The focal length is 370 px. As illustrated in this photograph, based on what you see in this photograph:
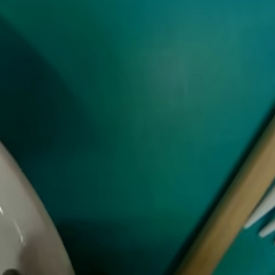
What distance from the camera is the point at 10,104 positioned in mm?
87

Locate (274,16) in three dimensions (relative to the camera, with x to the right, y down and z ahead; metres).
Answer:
(0.030, -0.027, 0.094)

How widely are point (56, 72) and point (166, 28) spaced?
0.089ft

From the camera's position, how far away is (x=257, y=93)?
0.316ft

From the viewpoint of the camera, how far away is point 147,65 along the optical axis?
0.298ft

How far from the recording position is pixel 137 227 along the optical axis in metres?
0.098

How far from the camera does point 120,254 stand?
0.324ft

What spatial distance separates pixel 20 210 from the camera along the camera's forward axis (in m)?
0.086

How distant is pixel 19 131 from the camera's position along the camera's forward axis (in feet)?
0.290

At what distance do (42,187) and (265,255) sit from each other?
61mm

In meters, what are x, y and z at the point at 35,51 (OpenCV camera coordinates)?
(-0.024, -0.020, 0.086)

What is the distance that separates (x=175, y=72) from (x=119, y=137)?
0.066 ft

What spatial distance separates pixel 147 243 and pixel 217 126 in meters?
0.035

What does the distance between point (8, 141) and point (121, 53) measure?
0.035 metres

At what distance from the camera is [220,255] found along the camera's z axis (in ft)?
0.326

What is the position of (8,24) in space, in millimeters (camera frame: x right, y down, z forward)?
(-30, -27, 83)

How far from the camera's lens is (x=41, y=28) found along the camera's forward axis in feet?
0.278

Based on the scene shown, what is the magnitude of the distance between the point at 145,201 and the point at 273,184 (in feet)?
0.101
